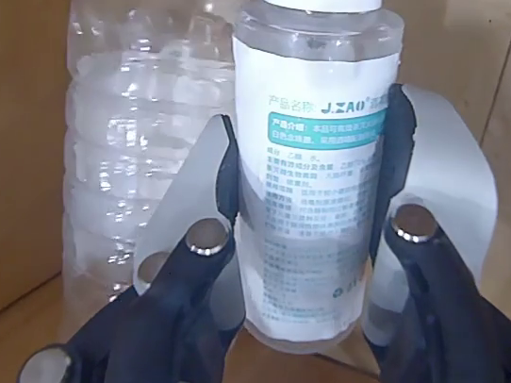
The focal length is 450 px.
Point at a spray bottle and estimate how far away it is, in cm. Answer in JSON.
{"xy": [318, 48], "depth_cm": 8.8}
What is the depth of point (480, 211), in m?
0.089
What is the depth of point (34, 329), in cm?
18.6
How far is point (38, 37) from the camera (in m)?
0.184
